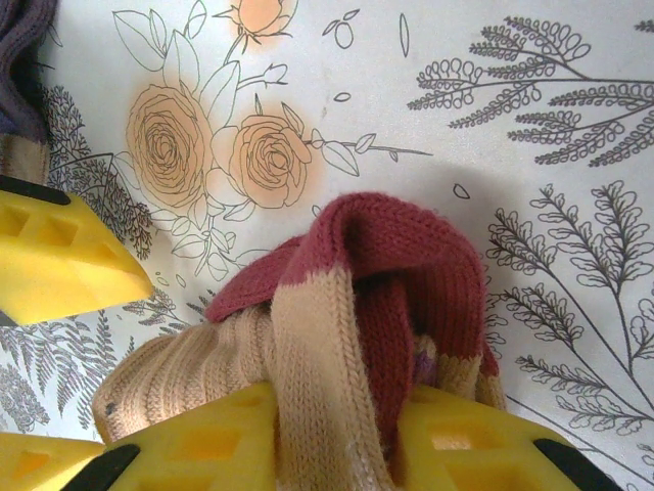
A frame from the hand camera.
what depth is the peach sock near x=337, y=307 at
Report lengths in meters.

0.06

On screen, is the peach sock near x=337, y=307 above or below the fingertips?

above

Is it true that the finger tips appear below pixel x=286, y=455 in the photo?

no

